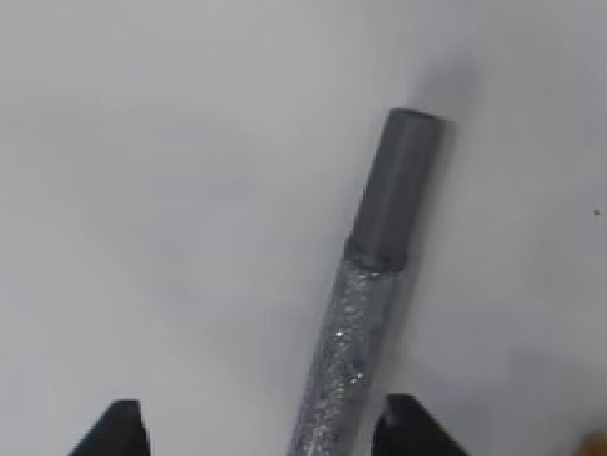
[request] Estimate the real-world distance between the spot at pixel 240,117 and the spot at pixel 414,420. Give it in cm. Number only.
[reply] 8.6
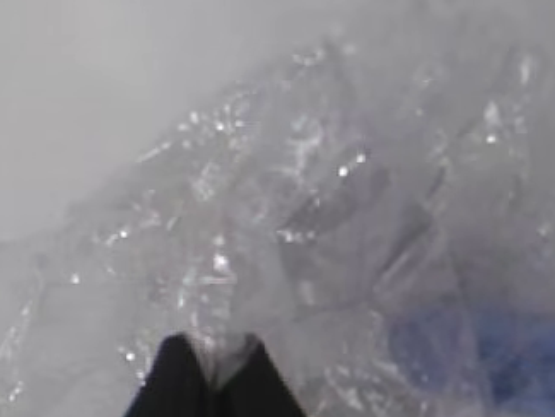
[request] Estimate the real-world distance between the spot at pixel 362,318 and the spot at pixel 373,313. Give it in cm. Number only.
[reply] 0.2
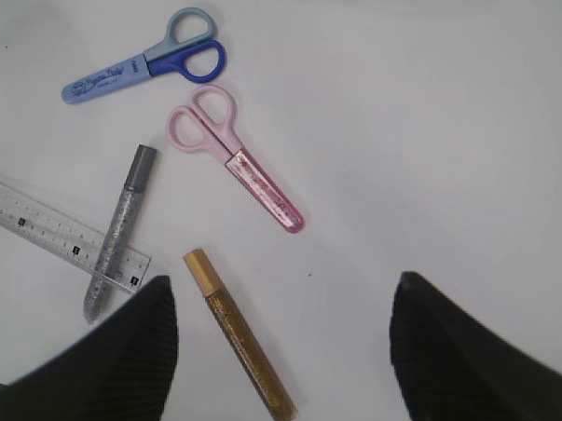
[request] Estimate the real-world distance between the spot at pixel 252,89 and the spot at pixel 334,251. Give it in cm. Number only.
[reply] 12.6
